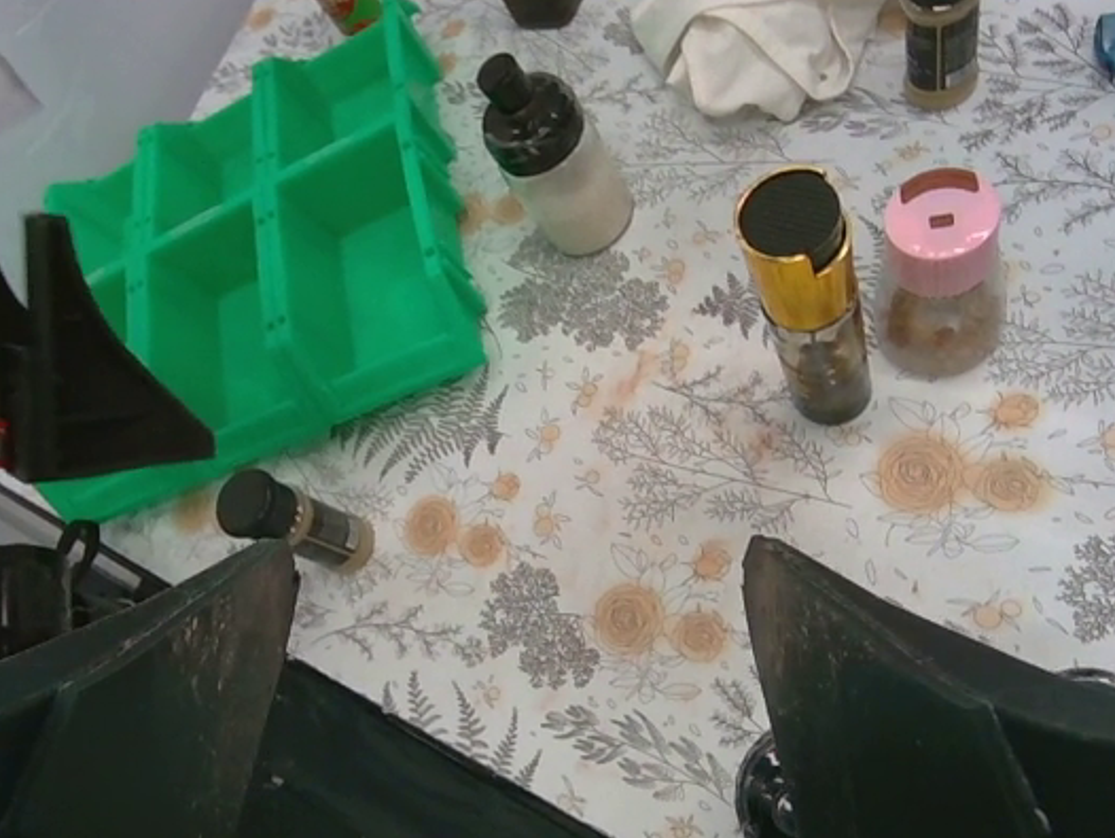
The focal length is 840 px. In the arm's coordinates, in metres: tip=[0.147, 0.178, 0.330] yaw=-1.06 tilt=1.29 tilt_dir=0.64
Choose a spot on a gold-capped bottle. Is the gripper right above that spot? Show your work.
Gold-capped bottle: pixel (789, 215)
Spot straight below the gripper: (788, 712)
Error right in the picture ≈ 0.046 m
Error up in the picture ≈ 0.166 m
Picture right, in the arm's axes = (cos(yaw), sin(yaw)) = (cos(-1.06), sin(-1.06)) = (0.489, -0.872)
Picture up, in the arm's axes = (-sin(yaw), cos(yaw)) = (0.872, 0.489)
Move = error right * picture right + error up * picture up = 0.046 * (0.489, -0.872) + 0.166 * (0.872, 0.489) = (0.167, 0.041) m
New position = tip + move = (0.147, 0.178) + (0.167, 0.041) = (0.314, 0.219) m
Length of the move = sqrt(0.167^2 + 0.041^2) = 0.172 m
Lined up (within 0.02 m)? 0.172 >= 0.02, so no
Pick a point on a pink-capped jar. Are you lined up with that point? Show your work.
Pink-capped jar: pixel (940, 285)
Spot straight below the gripper: (788, 712)
Error right in the picture ≈ 0.099 m
Error up in the picture ≈ 0.172 m
Picture right, in the arm's axes = (cos(yaw), sin(yaw)) = (cos(-1.06), sin(-1.06)) = (0.489, -0.872)
Picture up, in the arm's axes = (-sin(yaw), cos(yaw)) = (0.872, 0.489)
Move = error right * picture right + error up * picture up = 0.099 * (0.489, -0.872) + 0.172 * (0.872, 0.489) = (0.198, -0.002) m
New position = tip + move = (0.147, 0.178) + (0.198, -0.002) = (0.345, 0.176) m
Length of the move = sqrt(0.198^2 + (-0.002)^2) = 0.198 m
Lined up (within 0.02 m)? 0.198 >= 0.02, so no
